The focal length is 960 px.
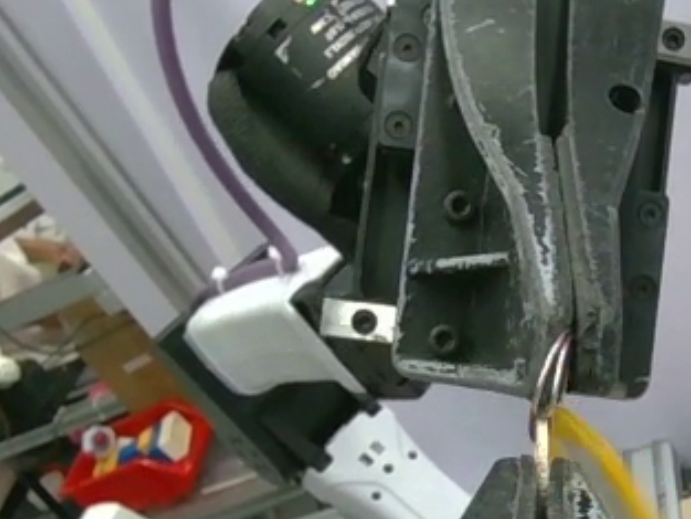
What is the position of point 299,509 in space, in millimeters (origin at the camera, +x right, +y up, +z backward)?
(-53, -298, -1158)

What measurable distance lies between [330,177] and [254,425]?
29.3 cm

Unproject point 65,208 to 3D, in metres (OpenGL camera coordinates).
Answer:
(-0.210, 0.036, -0.810)

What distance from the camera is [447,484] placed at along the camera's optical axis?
0.587 metres

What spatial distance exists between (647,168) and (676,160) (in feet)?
1.666

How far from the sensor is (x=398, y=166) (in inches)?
9.26

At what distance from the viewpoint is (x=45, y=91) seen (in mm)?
752

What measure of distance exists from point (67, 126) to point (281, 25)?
48.8 cm

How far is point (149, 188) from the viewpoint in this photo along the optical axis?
81.3 centimetres

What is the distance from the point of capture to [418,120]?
0.225 m

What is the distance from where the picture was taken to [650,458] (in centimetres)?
84.9

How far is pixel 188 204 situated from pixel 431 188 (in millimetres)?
632

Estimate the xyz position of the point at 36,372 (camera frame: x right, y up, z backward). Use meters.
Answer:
(-0.502, -0.194, -1.728)

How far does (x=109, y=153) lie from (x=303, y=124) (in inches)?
19.64

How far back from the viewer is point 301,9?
0.308 metres

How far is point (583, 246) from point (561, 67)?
0.214ft

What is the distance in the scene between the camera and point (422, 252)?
0.216m

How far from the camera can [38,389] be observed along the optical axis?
170.0 cm
